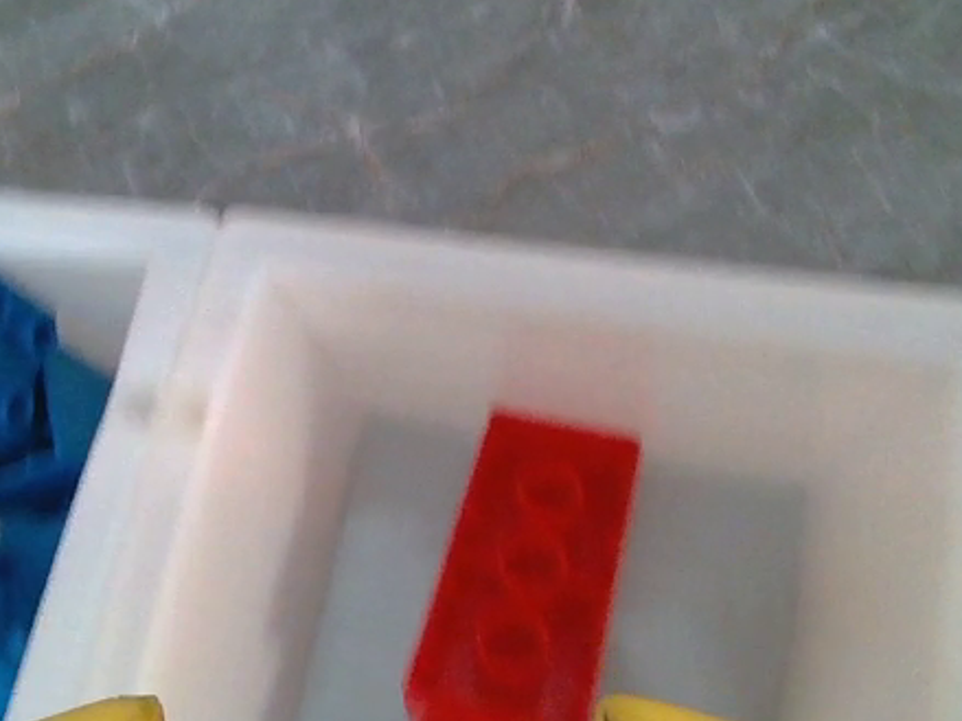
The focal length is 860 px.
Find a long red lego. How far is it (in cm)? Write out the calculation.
Position in the image: (527, 621)
Opposite edges: (496, 710), (551, 424)
Size in the image = √((551 - 496)² + (710 - 424)²) = 291 px
Physical size ≈ 5.4 cm
Distance from the camera = focal length × physical size / size in the image = 860 × 5.4 / 291 = 16.0 cm
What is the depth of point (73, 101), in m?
0.263
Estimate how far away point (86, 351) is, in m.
0.189
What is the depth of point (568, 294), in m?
0.127
